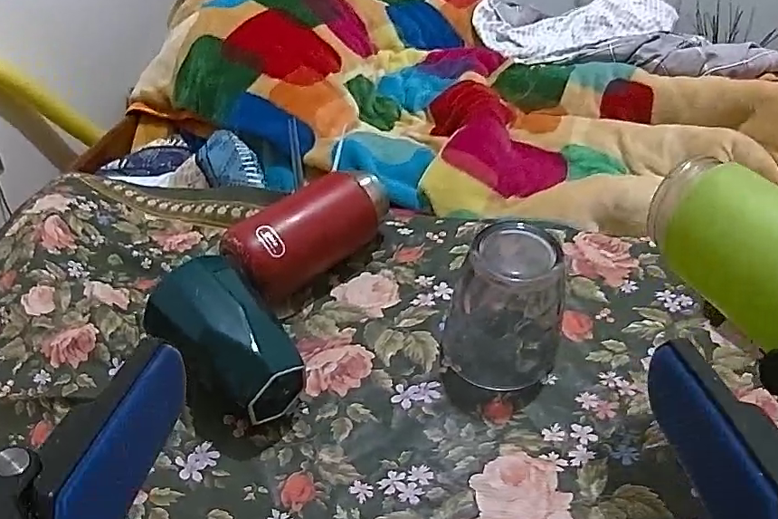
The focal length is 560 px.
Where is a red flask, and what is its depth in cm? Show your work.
Location: (303, 233)
Opposite edges: (288, 195), (333, 268)
Span in pixels = √((333 - 288)² + (268 - 195)²) = 86 px
Real span ≈ 5.8 cm
Distance = focal length · real span / span in pixels = 560 · 5.8 / 86 = 37.8 cm
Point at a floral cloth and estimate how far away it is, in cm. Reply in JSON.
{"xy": [434, 509], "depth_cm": 25.2}
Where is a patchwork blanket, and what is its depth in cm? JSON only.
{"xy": [416, 92], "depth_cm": 85.8}
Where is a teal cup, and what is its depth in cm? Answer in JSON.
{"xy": [226, 341], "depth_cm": 27.3}
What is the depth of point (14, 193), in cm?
116.7
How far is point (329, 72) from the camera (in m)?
0.787
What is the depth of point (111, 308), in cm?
40.3
